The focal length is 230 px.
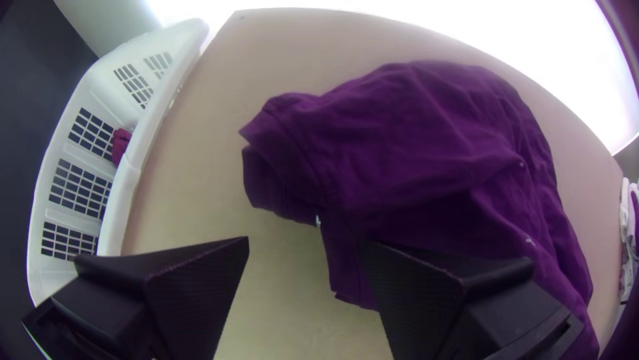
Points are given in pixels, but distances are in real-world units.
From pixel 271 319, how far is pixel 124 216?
15.8 cm

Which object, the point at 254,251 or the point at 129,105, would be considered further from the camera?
the point at 129,105

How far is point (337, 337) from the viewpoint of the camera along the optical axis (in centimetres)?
14.0

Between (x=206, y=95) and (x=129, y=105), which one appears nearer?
(x=206, y=95)

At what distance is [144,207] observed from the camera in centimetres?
18.2

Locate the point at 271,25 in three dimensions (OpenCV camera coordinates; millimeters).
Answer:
(-41, -206, 244)

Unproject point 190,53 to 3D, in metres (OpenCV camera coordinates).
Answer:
(-0.135, -0.156, 0.218)

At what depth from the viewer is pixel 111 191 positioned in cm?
15.9

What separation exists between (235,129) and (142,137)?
0.10m

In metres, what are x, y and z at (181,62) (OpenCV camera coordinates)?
(-0.140, -0.140, 0.209)

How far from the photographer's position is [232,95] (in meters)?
0.21

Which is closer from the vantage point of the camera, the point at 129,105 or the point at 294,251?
the point at 294,251

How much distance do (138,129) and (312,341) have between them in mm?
242

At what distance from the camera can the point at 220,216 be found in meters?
0.17

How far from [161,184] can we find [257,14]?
0.26 meters

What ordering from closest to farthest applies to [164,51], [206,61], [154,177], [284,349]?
[284,349]
[154,177]
[206,61]
[164,51]

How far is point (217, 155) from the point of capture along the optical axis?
7.50 inches

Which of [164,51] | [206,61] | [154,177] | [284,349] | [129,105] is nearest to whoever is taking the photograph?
[284,349]

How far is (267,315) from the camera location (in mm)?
149

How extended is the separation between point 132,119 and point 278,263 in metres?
0.55

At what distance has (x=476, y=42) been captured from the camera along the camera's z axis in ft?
0.84

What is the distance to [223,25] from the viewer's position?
255 millimetres

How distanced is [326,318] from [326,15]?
0.33m
